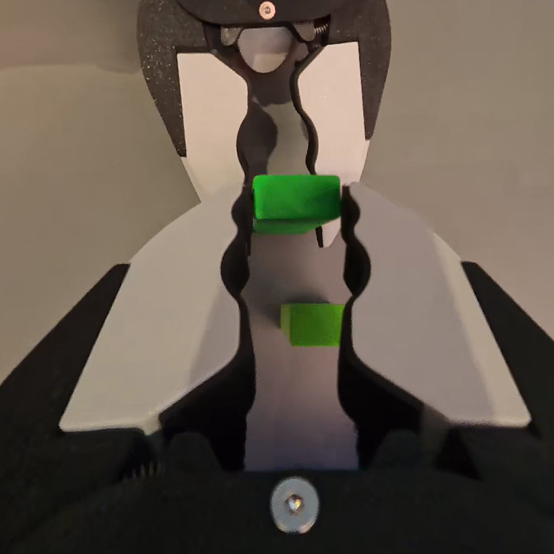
- What's the camera depth reading for the surface at (83, 122) (millimetres)? Digits only.
= 241
- Guess how far the surface at (18, 346) is from the lens. (Unit: millimetres) Digits only.
= 237
- Is the surface at (223, 307) at less than 40 millimetres from the camera? Write 1 for yes and 0 for no.
= 0
- I wonder if the surface at (46, 453) is further away from the camera than the surface at (531, 239). Write 1 for yes and 0 for no.
= 0
- How far does the camera sit from the surface at (191, 360) (millimetres)? Digits only.
= 77
- Say how far the surface at (46, 453) is from the surface at (18, 346). (Unit: millimetres) Digits only.
= 200
